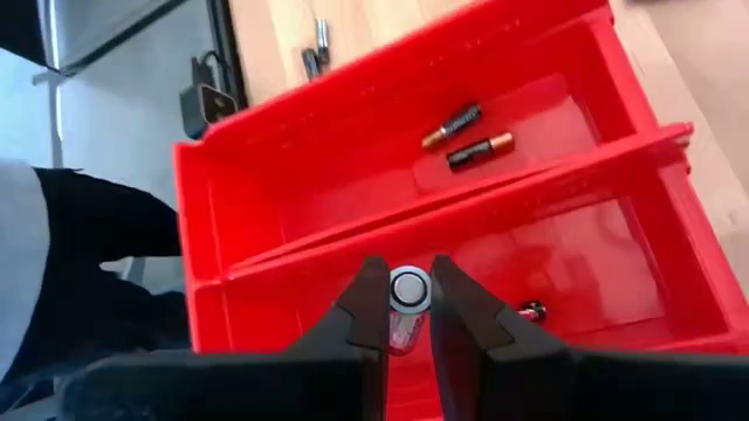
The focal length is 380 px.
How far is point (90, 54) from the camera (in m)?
1.948
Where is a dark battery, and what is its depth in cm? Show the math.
Position in the image: (495, 145)
Edges: (448, 162), (513, 139)
Span in the image = sqrt((513 - 448)^2 + (162 - 139)^2) = 69 px
Actual span: about 4.8 cm
Depth = focal length * actual span / span in the image = 380 * 4.8 / 69 = 26.4 cm
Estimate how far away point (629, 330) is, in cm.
23.6
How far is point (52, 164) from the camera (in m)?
1.929
